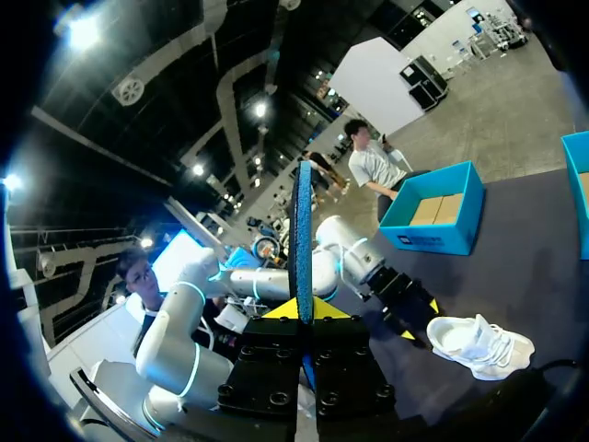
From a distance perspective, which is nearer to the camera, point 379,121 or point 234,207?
point 379,121

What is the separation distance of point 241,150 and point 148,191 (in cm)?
386.8

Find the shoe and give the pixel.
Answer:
[479,345]

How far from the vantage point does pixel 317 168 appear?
508.1 cm

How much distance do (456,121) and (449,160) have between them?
1392mm

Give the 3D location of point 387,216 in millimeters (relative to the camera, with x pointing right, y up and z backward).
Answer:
(338, 41, -767)

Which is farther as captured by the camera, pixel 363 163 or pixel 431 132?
pixel 431 132

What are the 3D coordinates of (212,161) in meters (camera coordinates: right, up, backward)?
(-3.537, 2.406, -6.296)

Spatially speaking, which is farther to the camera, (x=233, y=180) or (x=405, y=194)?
(x=233, y=180)

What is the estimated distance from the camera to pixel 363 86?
15.020 feet

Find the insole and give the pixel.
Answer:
[303, 231]

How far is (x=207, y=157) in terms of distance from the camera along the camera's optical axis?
19.630ft

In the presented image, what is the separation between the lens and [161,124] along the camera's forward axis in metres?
3.456

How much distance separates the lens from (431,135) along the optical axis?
2.970m

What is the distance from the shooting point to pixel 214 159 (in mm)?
6339

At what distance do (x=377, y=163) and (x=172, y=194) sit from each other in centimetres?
665.8

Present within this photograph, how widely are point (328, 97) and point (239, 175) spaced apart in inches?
178.95

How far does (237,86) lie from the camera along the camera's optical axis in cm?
455.9

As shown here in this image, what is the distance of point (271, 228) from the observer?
3557mm
